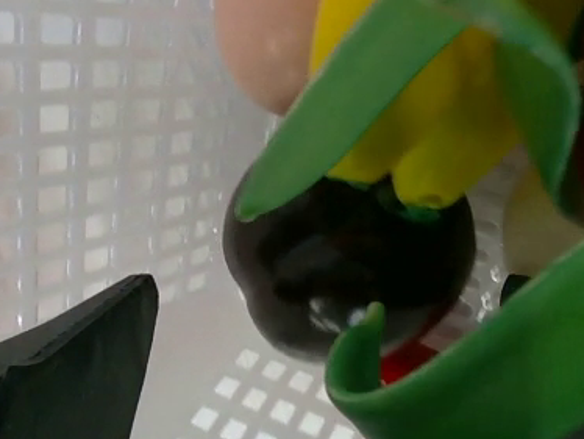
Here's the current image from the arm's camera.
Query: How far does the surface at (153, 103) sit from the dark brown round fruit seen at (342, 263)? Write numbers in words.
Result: Seven centimetres.
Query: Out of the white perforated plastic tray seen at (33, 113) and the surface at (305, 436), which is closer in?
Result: The white perforated plastic tray seen at (33, 113).
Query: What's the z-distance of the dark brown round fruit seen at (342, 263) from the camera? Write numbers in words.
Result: Fourteen centimetres.
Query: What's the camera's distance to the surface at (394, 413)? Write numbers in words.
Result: Nine centimetres.
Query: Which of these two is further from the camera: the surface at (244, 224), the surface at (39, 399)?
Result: The surface at (244, 224).
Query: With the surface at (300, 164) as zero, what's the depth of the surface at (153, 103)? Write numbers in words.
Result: Eight centimetres.
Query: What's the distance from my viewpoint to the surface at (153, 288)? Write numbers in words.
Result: Fifteen centimetres.
